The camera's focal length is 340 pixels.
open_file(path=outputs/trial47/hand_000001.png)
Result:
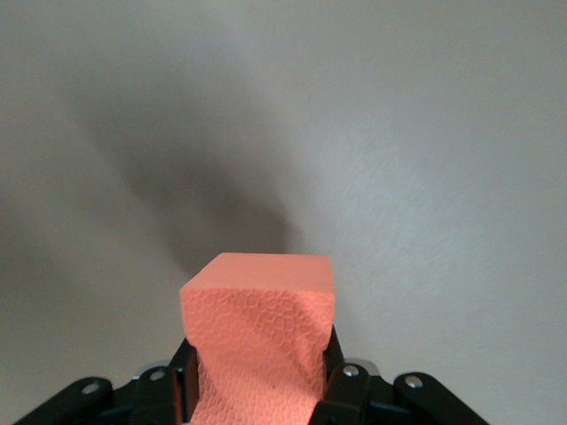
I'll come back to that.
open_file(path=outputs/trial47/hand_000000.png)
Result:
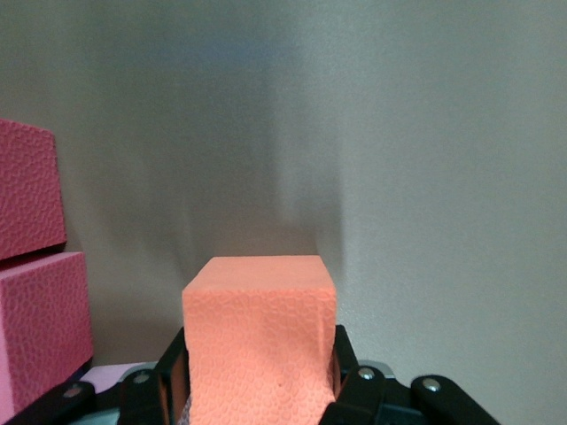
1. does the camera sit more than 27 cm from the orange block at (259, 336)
no
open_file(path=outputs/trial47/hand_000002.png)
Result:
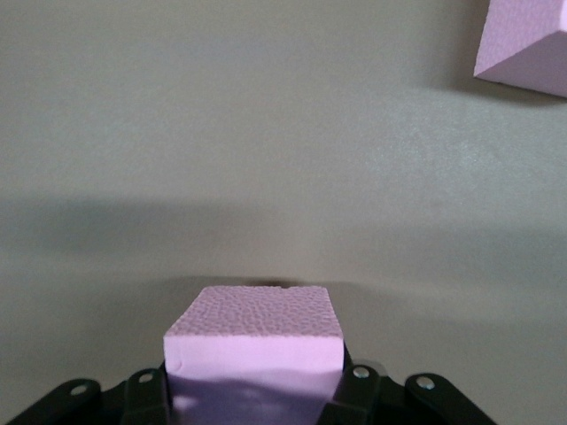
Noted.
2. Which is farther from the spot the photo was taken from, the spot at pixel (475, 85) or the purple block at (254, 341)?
spot at pixel (475, 85)
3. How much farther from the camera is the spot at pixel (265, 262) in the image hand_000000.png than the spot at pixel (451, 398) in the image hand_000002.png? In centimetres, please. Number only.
7.5
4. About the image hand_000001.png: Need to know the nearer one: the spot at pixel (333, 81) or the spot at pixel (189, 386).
spot at pixel (189, 386)
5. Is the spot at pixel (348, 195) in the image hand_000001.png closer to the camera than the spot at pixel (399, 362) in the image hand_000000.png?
no
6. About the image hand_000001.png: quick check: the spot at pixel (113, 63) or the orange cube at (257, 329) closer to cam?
orange cube at (257, 329)
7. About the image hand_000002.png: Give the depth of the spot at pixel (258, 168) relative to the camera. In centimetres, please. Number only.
19.9
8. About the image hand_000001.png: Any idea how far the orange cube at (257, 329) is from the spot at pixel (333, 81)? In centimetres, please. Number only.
17.5
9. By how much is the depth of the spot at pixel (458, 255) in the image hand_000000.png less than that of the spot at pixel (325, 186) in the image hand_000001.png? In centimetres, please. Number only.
4.6
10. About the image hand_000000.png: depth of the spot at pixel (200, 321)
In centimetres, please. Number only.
12.6
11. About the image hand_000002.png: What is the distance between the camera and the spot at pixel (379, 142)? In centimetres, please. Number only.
19.6
